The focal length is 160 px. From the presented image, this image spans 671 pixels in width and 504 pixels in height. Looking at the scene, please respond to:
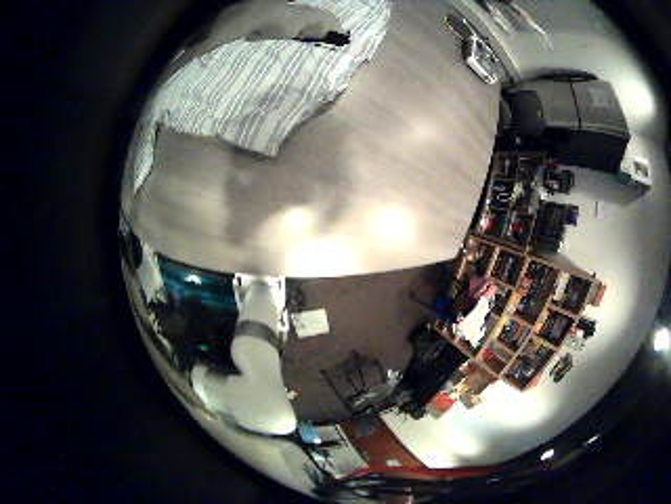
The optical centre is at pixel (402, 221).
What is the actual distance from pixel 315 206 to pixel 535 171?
245.6 centimetres

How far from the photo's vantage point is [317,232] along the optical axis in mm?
268

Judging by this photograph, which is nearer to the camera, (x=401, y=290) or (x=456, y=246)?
(x=456, y=246)

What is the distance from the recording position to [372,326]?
4.730 feet

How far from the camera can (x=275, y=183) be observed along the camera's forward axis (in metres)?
0.210

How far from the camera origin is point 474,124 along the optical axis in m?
0.447

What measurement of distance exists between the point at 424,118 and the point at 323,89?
235 mm

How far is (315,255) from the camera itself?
274 millimetres

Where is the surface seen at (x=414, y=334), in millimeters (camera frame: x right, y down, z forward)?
(158, 1556, 1879)

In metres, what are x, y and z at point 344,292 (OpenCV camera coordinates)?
(-0.483, 0.593, 1.204)

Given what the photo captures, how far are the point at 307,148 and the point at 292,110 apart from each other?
2.76 inches

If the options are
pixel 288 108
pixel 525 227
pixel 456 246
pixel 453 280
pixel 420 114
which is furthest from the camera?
pixel 453 280

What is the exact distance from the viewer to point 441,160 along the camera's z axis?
39.6 cm

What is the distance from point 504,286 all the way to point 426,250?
5.546 feet

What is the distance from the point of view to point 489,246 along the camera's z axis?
6.364ft

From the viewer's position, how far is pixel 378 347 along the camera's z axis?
1.566m

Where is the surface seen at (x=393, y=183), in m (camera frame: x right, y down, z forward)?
(-0.020, -0.082, 0.333)

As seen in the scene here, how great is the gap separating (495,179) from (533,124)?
3.155 ft

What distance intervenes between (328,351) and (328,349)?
1.40 inches

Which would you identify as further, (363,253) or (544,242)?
(544,242)

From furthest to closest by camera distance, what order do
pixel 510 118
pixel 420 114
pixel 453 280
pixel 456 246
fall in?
pixel 453 280 → pixel 510 118 → pixel 456 246 → pixel 420 114

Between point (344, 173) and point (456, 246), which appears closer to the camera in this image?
point (344, 173)

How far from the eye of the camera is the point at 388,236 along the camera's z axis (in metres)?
0.358
